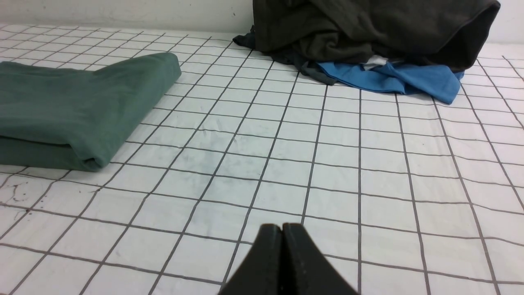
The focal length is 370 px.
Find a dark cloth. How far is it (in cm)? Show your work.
Pixel: (430, 32)
Edges: (255, 35), (487, 35)
Span in the image = 487 - 255 = 232 px
Actual span: about 35.6 cm
Depth = focal length * actual span / span in the image = 370 * 35.6 / 232 = 56.8 cm
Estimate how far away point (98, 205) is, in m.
0.34
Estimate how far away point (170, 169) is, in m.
0.38
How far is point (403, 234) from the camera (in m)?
0.31
